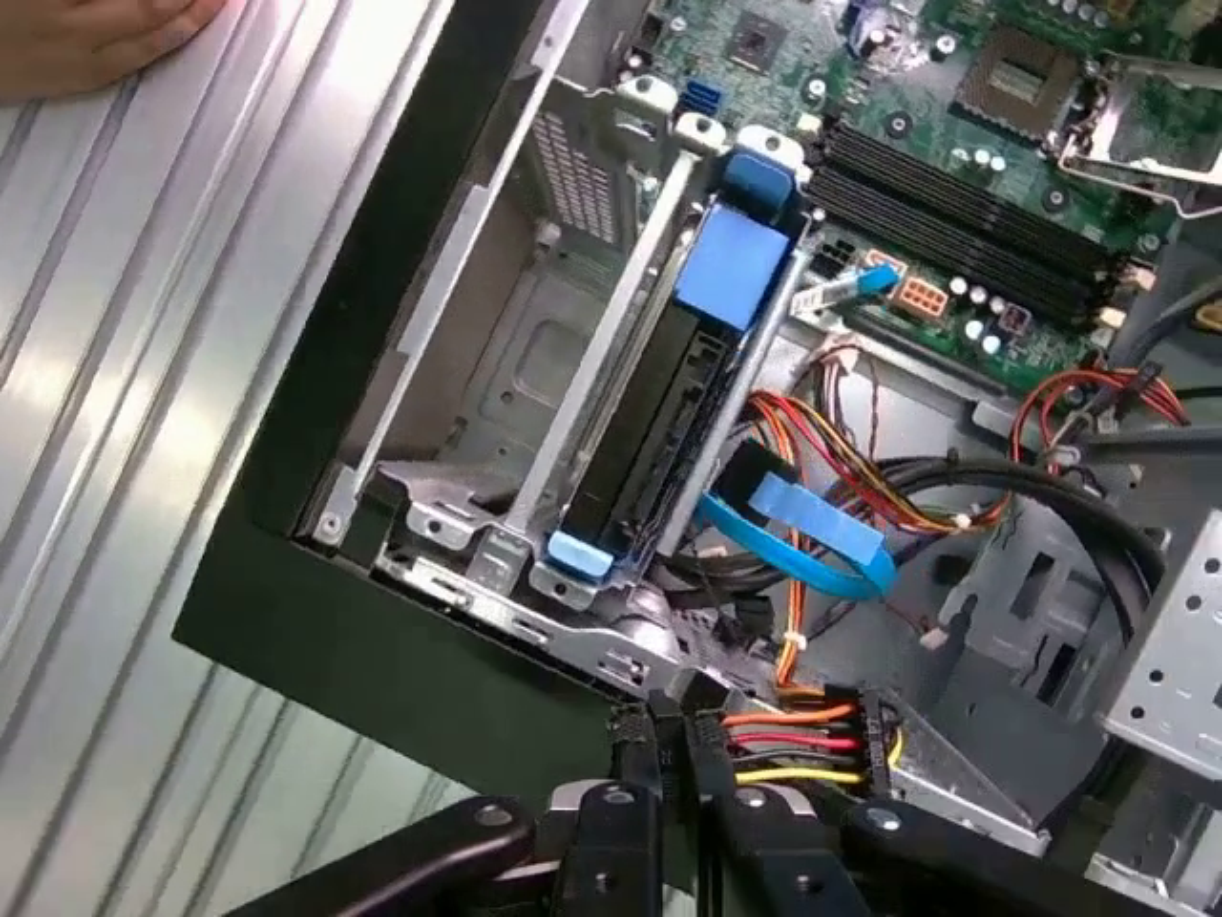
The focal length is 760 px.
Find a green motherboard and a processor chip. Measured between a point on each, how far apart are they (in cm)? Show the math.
Green motherboard: pixel (930, 90), depth ≈ 32.3 cm
Processor chip: pixel (1020, 81), depth ≈ 32.0 cm
Difference across the image ≈ 3.7 cm
Depth difference = 32.3 − 32.0 = 0.3 cm
Total distance = √(difference across the image² + depth difference²) = √(3.7² + 0.3²) = 3.7 cm
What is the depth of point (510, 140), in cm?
18.3
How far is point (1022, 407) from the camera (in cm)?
31.2
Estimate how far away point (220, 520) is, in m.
0.179
